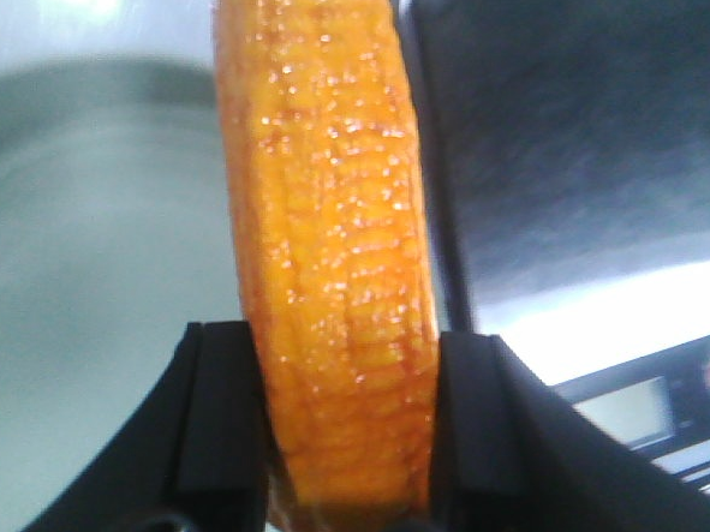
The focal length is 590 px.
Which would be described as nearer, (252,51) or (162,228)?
(252,51)

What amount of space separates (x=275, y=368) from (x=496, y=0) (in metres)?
0.145

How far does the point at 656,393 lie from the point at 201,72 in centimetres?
18.6

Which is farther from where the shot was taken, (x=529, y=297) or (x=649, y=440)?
(x=649, y=440)

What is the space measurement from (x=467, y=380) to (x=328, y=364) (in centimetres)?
2.3

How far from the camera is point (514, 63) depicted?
7.25 inches

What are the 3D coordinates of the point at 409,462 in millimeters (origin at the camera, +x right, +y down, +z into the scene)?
(9, 31, 96)

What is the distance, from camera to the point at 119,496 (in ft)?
0.237

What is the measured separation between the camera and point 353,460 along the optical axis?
94mm

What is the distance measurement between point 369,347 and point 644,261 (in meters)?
0.137

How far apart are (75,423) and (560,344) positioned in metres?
0.159

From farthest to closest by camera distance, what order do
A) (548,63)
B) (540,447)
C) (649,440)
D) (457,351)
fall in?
(649,440), (548,63), (457,351), (540,447)

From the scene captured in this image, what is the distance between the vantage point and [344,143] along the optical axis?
0.308ft

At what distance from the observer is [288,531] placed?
0.327 feet

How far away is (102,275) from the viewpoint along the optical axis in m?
0.194

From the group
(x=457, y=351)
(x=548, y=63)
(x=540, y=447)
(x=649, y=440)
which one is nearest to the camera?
(x=540, y=447)

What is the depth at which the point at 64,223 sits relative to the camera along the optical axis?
7.51 inches

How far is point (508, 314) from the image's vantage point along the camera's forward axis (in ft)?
0.614

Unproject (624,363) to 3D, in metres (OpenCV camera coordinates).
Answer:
(0.093, 0.033, 0.208)

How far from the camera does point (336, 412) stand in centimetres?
9.3

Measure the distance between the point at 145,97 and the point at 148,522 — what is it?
0.144 meters

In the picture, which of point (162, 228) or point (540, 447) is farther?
point (162, 228)

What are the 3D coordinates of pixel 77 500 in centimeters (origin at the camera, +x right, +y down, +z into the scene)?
(-3.3, 2.8, 7.1)
